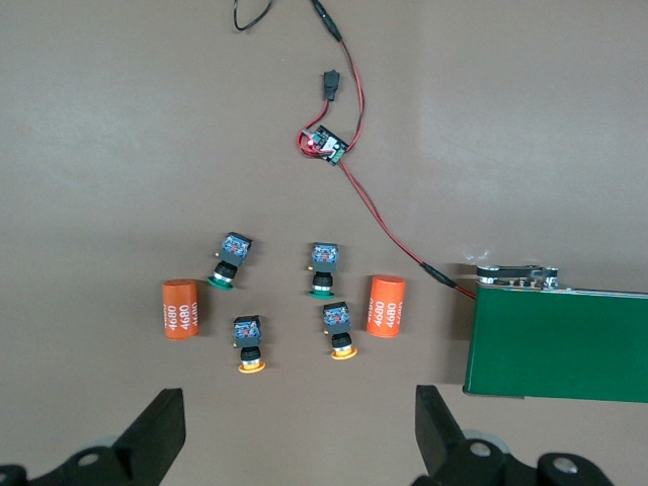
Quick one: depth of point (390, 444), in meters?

Depth: 0.620 meters.

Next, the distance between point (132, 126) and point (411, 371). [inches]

roughly 21.4 inches

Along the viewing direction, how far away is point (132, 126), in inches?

21.4 inches from the camera.

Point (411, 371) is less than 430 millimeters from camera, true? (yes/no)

no

